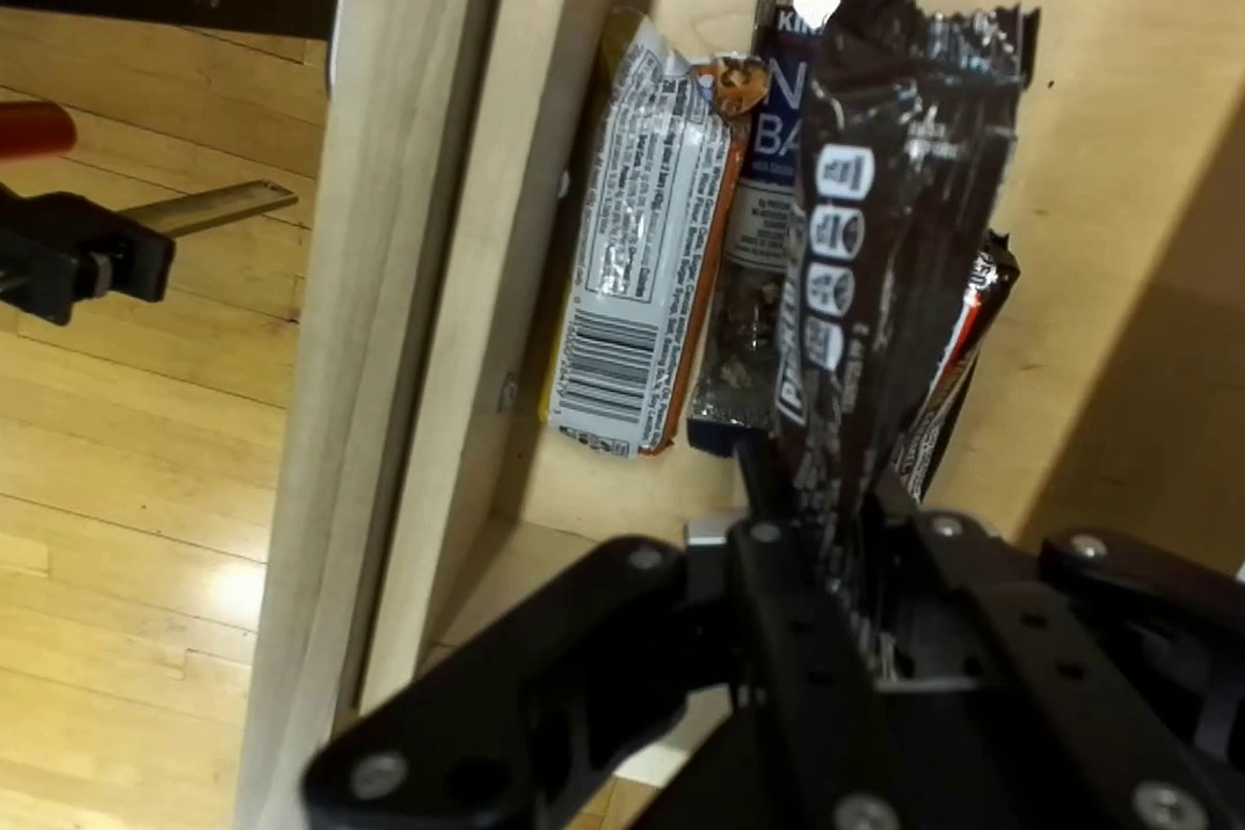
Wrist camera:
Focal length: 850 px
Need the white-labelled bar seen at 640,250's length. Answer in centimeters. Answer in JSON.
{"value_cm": 11.5}
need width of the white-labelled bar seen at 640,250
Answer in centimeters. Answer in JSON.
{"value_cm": 3.9}
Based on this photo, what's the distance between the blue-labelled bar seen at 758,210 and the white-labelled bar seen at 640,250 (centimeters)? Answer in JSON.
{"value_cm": 3.5}
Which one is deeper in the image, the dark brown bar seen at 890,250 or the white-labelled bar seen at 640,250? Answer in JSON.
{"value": "white-labelled bar"}
